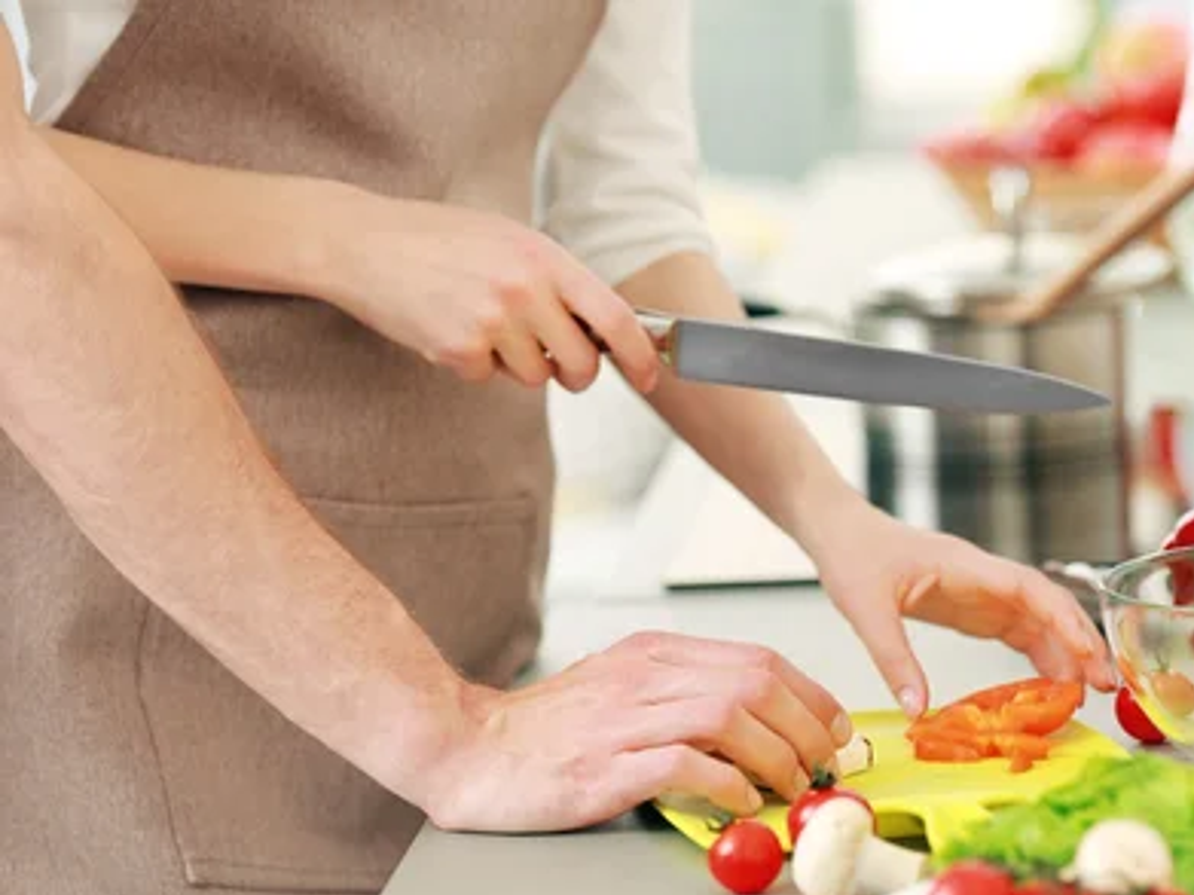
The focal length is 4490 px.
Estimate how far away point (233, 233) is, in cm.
202.8
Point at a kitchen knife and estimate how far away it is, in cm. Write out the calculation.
Position in the image: (856, 368)
Edge pixels: (600, 343), (1106, 404)
Size in the image = √((1106 − 600)² + (404 − 343)²) = 510 px
Physical size ≈ 22.9 cm
Depth = focal length × physical size ÷ size in the image = 4490 × 22.9 ÷ 510 = 201.6 cm
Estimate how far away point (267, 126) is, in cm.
210.5
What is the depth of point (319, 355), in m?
2.118
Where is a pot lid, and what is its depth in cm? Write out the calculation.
Position in the image: (1003, 273)
Edge pixels: (868, 288), (1168, 261)
Size in the image = √((1168 − 868)² + (288 − 261)²) = 301 px
Physical size ≈ 20.1 cm
Depth = focal length × physical size ÷ size in the image = 4490 × 20.1 ÷ 301 = 299.8 cm
